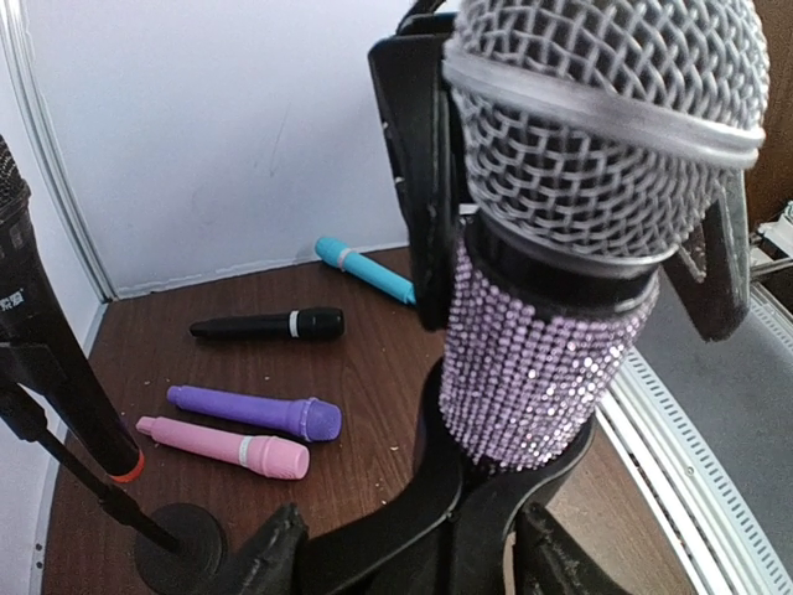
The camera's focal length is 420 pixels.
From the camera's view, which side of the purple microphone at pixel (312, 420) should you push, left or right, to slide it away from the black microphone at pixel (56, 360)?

left

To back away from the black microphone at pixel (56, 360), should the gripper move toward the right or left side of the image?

right

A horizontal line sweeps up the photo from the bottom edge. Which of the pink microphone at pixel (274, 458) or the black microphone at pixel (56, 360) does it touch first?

the pink microphone

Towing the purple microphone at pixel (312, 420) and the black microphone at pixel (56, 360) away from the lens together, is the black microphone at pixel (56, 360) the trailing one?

yes

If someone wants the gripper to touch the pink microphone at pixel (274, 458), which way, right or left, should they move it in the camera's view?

left

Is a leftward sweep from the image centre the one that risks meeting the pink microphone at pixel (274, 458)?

yes

